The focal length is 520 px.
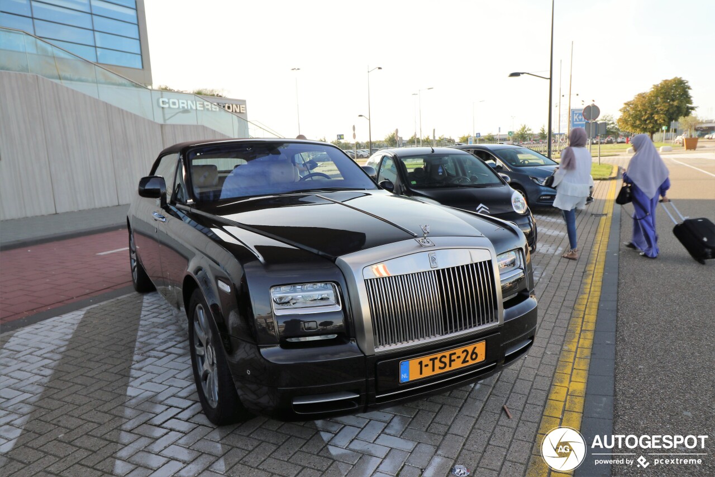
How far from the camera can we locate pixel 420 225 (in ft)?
10.1

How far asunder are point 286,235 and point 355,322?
2.37 feet

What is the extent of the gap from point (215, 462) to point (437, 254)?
1643 mm

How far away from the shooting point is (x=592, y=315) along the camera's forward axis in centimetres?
502

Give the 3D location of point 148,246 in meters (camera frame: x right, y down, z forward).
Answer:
(-1.97, 0.08, 4.91)

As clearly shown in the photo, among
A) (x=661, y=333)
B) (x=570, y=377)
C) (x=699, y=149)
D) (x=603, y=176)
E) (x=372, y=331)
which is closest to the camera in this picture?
(x=372, y=331)

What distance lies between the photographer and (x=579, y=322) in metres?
4.86

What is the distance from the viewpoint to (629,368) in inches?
152

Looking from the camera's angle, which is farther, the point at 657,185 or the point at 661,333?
the point at 657,185

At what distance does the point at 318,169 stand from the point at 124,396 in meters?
2.28

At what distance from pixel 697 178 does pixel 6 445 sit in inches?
861

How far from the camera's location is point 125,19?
30984 millimetres

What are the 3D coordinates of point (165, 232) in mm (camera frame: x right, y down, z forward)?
(-1534, -45, 4148)

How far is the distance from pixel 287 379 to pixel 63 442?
1.59 meters

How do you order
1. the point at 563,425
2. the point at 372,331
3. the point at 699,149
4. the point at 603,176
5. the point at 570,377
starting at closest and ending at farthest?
1. the point at 372,331
2. the point at 563,425
3. the point at 570,377
4. the point at 603,176
5. the point at 699,149

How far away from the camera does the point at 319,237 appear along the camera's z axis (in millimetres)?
2893

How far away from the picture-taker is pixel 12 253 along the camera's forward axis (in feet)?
29.7

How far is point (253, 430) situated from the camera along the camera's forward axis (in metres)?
3.13

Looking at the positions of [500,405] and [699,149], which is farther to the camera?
[699,149]

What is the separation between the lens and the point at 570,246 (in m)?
7.92

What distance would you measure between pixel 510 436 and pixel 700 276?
458cm

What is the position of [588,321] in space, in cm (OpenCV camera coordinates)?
(217, 78, 488)

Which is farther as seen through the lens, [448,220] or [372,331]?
[448,220]
